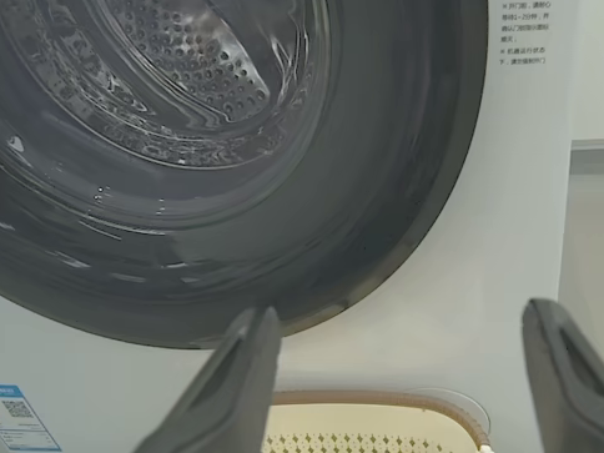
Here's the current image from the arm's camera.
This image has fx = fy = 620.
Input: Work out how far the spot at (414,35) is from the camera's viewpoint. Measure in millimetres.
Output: 352 mm.
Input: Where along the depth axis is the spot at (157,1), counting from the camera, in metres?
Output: 0.461 m.
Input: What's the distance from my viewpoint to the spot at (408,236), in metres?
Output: 0.416 m.
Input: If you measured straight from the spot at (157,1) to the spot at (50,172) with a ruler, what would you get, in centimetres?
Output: 15.8 cm.
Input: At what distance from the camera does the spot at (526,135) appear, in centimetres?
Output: 39.9 cm.
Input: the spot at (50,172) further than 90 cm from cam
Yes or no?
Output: No.
